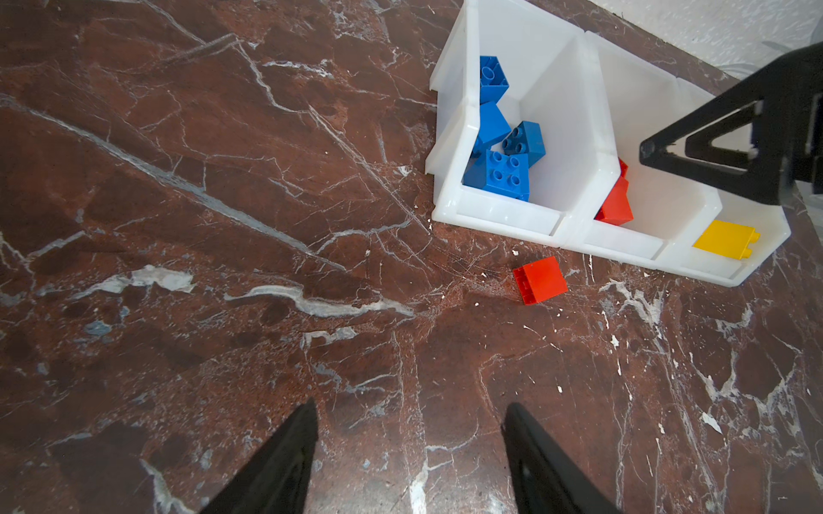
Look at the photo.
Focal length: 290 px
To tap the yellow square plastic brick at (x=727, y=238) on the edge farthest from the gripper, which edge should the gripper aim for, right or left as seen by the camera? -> Right
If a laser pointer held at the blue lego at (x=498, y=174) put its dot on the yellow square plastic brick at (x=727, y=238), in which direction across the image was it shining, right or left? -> Right
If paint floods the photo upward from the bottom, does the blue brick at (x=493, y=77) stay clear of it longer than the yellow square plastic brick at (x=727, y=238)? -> Yes
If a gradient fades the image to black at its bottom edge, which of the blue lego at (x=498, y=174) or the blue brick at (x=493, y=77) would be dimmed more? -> The blue lego
